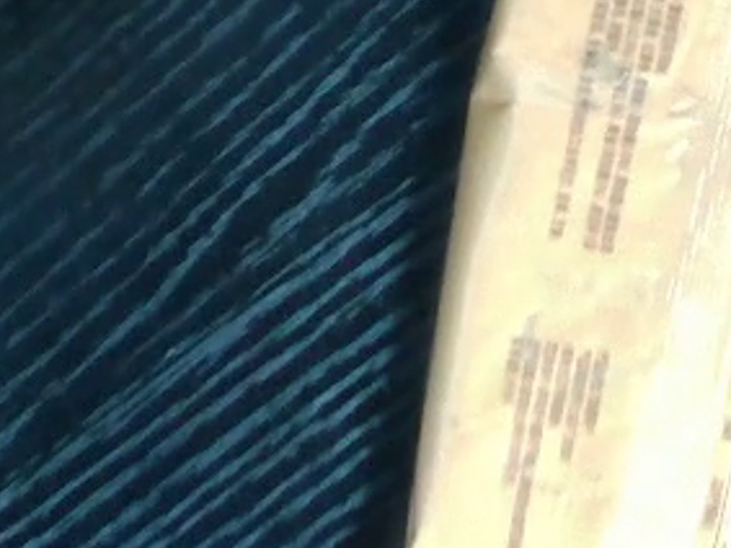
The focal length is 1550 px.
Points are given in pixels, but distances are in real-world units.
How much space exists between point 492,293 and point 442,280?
13mm

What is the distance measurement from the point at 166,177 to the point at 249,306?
0.082 ft

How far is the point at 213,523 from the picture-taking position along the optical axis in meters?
0.256

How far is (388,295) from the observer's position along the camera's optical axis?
0.839ft

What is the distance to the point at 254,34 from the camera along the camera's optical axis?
0.256m

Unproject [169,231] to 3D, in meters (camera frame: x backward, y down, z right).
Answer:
(-0.255, -0.007, -0.032)

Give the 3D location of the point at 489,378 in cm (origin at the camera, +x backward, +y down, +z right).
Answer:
(-24.4, 1.6, 1.9)

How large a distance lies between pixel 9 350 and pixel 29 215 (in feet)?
0.073

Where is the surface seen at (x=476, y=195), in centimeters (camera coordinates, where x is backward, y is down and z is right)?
(-24.5, -1.2, 1.7)

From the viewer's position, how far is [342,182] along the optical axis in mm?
256

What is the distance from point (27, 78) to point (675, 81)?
0.103 m

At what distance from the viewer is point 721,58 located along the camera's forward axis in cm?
24.4

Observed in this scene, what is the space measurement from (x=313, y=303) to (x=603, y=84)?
58mm

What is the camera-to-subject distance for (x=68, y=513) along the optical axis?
255 mm

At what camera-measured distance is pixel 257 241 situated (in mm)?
256

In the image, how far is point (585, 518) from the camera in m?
0.245

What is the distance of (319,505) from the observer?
25.7cm

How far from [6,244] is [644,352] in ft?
0.341
